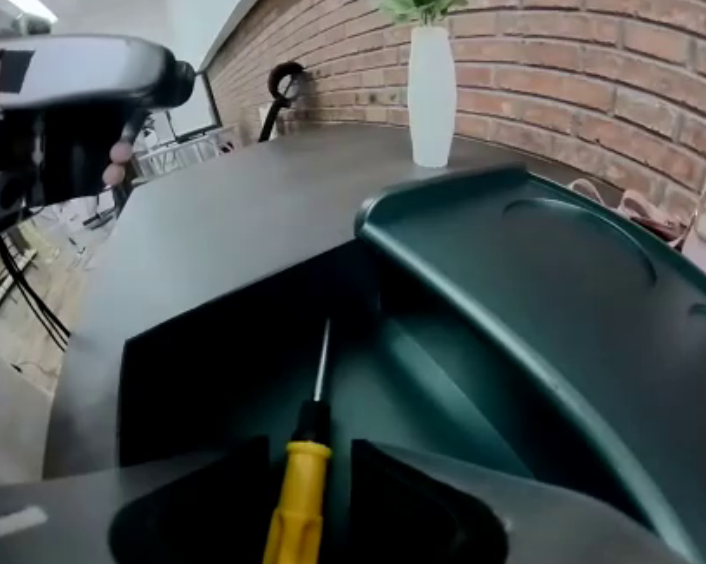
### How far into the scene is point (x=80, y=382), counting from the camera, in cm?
12.8 cm

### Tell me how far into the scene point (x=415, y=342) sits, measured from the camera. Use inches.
5.9 in

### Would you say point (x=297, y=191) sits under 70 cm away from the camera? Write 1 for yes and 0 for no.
1

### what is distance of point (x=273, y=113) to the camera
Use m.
0.905 m

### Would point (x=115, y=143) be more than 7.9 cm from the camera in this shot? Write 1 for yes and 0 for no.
1

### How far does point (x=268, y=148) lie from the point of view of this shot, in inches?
27.9 in

